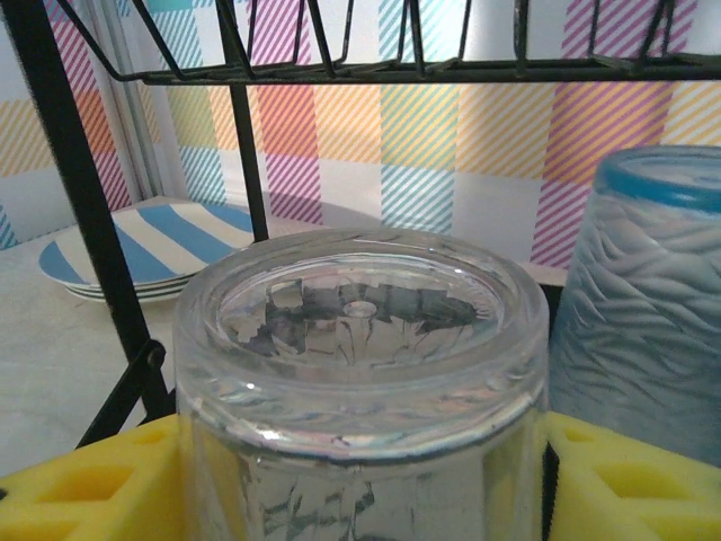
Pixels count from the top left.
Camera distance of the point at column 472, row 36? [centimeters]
~40 centimeters
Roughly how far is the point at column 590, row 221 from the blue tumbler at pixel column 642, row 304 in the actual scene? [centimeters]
~3 centimeters
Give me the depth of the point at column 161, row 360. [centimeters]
~17 centimeters
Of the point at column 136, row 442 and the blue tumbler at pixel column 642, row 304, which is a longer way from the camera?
The blue tumbler at pixel column 642, row 304
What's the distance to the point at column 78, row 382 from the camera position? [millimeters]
~313 millimeters
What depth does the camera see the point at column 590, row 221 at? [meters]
~0.15 meters
